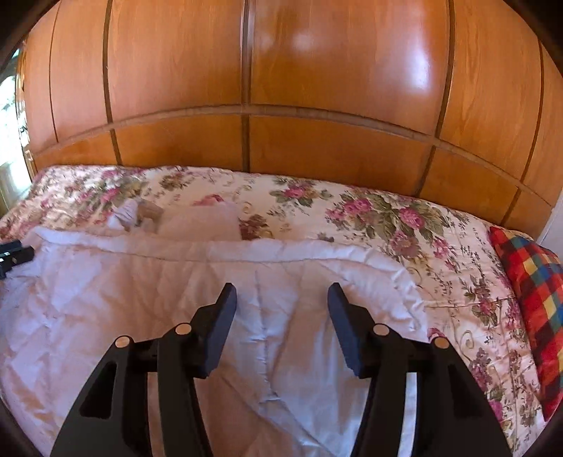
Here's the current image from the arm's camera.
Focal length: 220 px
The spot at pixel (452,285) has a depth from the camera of 0.230 m.
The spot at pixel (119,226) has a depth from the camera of 0.194 m.
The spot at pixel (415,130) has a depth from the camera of 0.335 m.
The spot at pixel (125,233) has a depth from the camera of 0.185 m.
